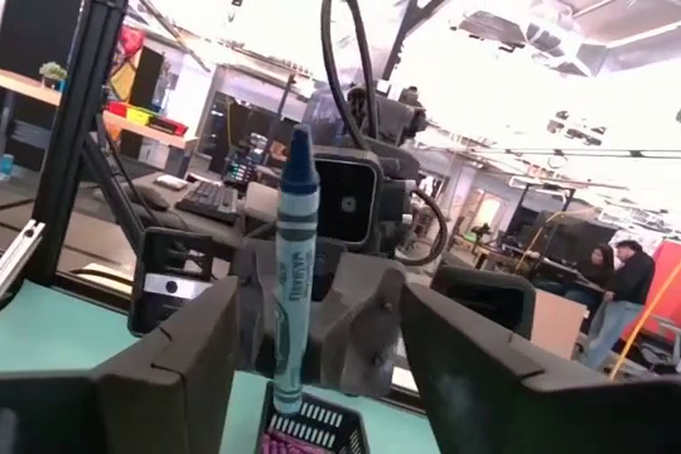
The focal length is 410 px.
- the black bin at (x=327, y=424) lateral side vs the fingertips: right
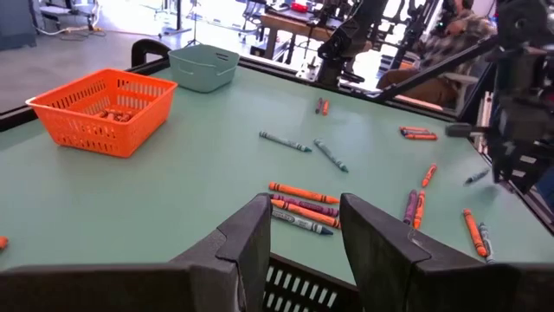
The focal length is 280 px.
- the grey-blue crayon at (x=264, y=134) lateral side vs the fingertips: left
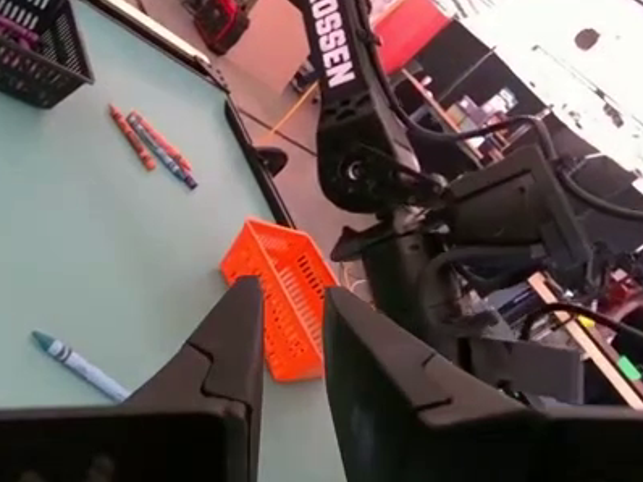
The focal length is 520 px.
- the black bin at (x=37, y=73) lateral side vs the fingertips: left
